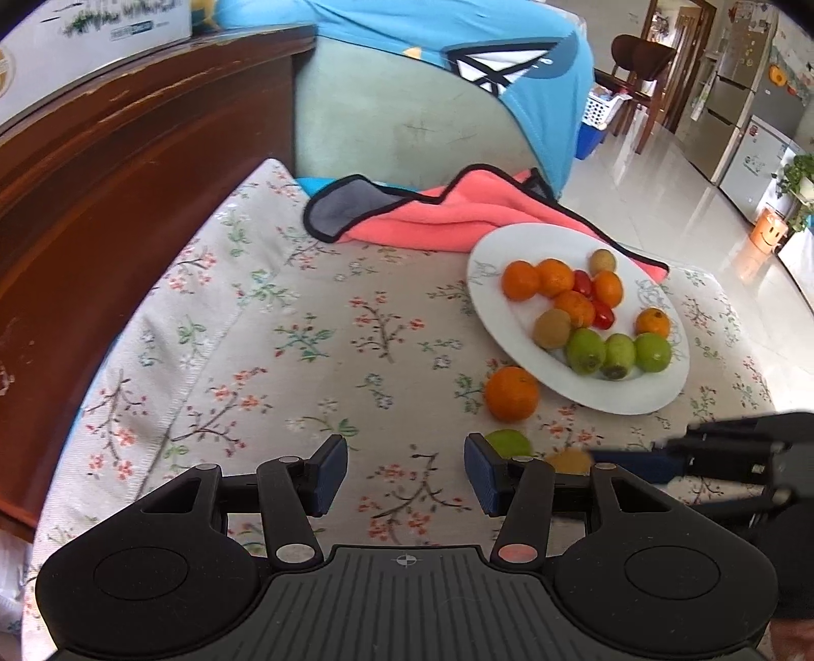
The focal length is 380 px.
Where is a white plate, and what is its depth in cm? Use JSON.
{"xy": [532, 242], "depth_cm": 32.3}
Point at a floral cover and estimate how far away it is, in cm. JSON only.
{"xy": [269, 340], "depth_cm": 23.8}
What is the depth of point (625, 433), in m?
0.221
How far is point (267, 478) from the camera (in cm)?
8.9
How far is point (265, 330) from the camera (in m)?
0.243
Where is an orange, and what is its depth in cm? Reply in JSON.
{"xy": [510, 393], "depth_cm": 20.6}
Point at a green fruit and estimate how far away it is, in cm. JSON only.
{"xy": [586, 347], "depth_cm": 23.0}
